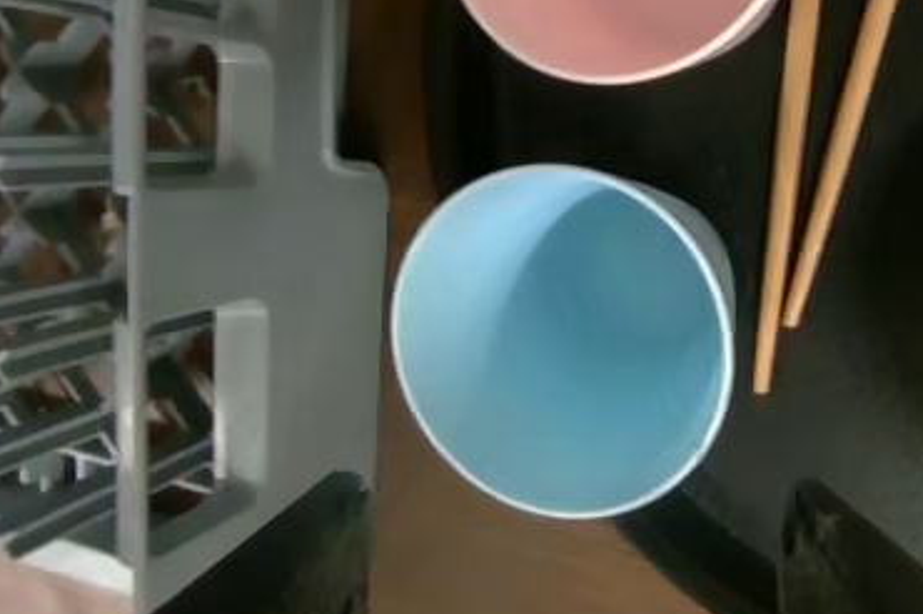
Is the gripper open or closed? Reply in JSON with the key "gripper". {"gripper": "open"}
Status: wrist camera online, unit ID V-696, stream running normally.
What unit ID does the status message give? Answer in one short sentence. The unit ID is V-696.
What's the left/right, up/down, in/out move that gets the jaws onto the chopsticks at 866,63? right: 8.1cm, then up: 1.8cm, then forward: 14.8cm
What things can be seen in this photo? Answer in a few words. Two cups, two wooden sticks, a grey slotted rack, a dark tray
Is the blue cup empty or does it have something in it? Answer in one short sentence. The blue cup looks empty.
